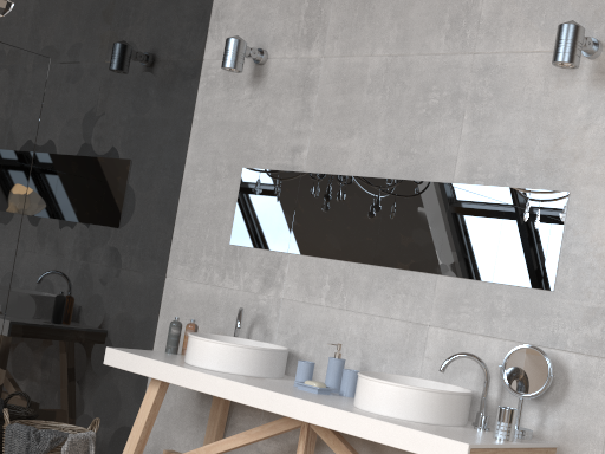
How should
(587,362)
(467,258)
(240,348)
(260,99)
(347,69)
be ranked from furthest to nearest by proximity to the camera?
(260,99) > (347,69) > (240,348) > (467,258) > (587,362)

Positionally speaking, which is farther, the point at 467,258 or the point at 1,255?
the point at 1,255

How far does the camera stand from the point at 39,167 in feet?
16.1

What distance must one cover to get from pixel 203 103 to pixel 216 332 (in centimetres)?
119

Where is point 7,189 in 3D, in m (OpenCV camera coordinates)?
(-1.30, -0.16, 4.82)

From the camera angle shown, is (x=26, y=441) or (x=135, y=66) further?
(x=135, y=66)

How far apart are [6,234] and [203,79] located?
1304mm

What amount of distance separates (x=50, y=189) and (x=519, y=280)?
7.40 ft

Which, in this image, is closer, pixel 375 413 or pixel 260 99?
pixel 375 413

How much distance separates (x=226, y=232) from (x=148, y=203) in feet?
1.48

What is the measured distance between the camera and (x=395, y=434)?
354 centimetres

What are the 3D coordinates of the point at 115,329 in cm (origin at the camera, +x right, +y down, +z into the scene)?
(-92, 51, 527)

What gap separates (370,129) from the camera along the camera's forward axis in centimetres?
462

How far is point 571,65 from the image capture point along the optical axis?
3.78 meters

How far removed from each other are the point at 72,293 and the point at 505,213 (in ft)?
7.13

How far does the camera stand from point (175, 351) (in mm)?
4893

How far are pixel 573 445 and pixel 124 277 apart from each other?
251cm

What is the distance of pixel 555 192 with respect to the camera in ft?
12.8

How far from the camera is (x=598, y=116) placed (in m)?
3.82

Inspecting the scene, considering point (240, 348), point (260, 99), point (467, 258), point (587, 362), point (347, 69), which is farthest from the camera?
point (260, 99)

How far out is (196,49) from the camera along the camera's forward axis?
5483mm

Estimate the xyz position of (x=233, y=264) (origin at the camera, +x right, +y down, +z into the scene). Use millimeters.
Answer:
(-329, 181, 5111)

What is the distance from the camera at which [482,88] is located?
422 cm
